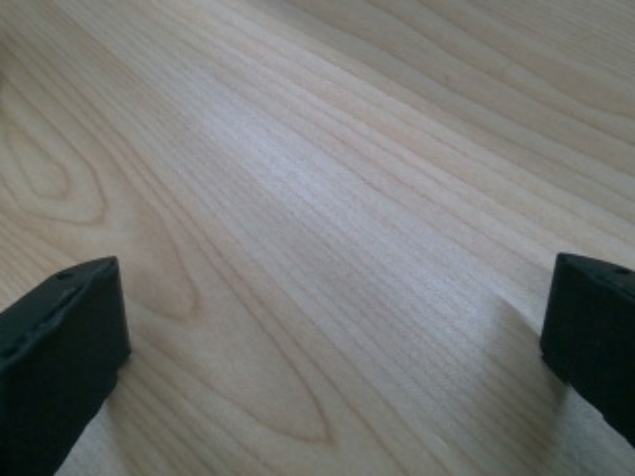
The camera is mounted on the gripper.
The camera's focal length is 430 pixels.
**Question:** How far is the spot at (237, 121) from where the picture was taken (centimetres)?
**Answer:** It's roughly 12.4 cm from the lens.

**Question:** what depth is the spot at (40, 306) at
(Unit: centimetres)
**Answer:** Roughly 6.1 cm.

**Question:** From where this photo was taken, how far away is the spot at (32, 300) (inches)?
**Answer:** Roughly 2.5 in.

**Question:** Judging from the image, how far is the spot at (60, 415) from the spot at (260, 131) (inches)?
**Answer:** Somewhere around 3.4 in.

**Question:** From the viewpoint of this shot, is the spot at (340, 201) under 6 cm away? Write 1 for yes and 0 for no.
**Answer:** 0

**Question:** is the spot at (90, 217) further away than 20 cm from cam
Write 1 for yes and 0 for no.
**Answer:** 0

